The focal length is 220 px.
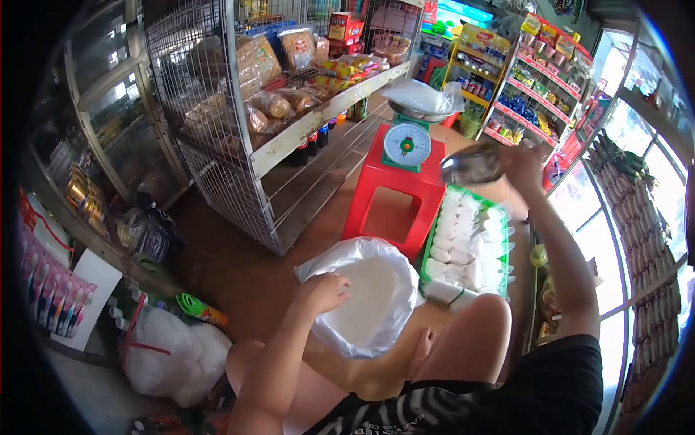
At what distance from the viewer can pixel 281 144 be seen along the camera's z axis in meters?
0.507

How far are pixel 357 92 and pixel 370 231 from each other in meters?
0.696

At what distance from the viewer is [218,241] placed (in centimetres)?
91.8

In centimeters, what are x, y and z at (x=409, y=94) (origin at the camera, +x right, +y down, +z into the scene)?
(11.9, -30.5, 49.1)

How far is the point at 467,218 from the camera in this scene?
3.403 ft

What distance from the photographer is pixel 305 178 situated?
1120 mm

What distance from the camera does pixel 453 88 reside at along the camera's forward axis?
0.486m

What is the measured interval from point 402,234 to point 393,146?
736 mm

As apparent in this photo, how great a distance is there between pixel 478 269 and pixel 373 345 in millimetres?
559

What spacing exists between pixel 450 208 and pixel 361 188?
1.732 feet

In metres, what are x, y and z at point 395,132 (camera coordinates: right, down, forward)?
(0.098, -0.238, 0.601)

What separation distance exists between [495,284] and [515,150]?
68.9 cm

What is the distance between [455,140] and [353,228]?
1.433 meters

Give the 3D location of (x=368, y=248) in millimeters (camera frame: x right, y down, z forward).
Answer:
(24, 105, 717)

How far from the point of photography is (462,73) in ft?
5.862

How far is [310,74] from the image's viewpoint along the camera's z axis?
88.2 centimetres

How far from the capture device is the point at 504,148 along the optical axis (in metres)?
0.392

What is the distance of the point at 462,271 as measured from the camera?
83.9 cm
